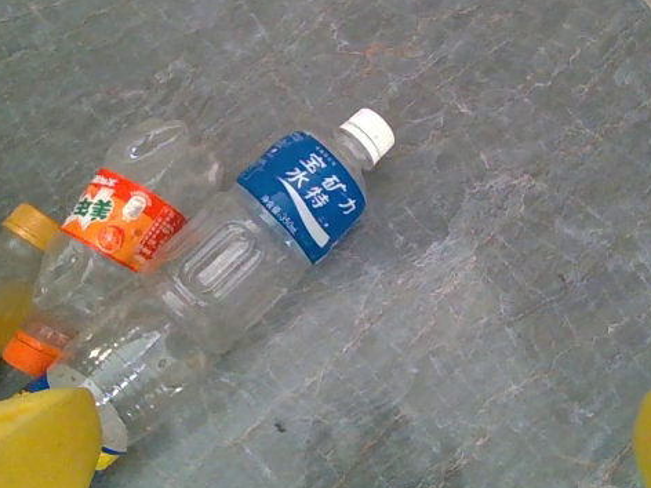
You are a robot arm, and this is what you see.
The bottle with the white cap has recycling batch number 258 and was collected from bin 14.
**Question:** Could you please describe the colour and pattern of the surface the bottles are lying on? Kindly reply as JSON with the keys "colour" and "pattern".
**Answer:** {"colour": "grey", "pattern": "marbled, with thin pale and brownish veins"}

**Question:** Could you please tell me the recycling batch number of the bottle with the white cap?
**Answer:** Batch number 258.

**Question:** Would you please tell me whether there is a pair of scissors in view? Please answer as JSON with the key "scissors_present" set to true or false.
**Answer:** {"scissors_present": false}

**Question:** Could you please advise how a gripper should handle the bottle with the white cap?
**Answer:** Please grip it gently around the body, as the thin plastic could crumple if squeezed hard.

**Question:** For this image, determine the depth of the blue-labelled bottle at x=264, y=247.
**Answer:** about 0.284 metres

